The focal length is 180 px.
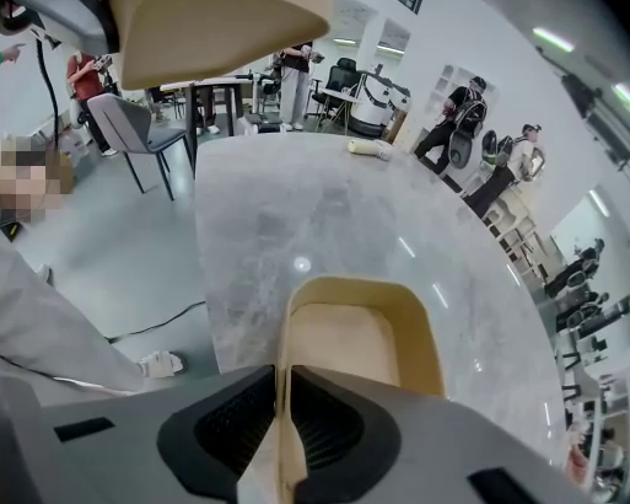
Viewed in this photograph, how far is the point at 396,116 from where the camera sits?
3086 mm

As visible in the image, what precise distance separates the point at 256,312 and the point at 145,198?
5.019 ft

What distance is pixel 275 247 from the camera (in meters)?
0.186

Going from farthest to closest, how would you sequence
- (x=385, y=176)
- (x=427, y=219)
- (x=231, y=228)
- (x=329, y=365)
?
(x=385, y=176), (x=427, y=219), (x=231, y=228), (x=329, y=365)

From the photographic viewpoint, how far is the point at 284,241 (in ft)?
0.637

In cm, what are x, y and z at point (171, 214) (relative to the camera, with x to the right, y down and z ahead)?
(-91.8, -27.2, 98.6)

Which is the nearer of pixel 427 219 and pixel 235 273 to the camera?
pixel 235 273

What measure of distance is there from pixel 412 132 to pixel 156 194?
398.9 centimetres

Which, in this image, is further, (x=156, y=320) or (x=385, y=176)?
(x=156, y=320)

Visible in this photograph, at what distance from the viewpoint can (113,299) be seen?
1.900 feet

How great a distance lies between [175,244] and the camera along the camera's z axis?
876 mm

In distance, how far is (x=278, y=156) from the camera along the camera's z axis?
31.2cm

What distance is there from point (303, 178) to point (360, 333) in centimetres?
23.2

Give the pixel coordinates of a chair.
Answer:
(127, 127)

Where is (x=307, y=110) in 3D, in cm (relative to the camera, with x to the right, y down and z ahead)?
(-3.6, -207.3, 242.3)

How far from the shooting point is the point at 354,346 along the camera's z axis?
0.146 m

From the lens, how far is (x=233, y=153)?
0.288m
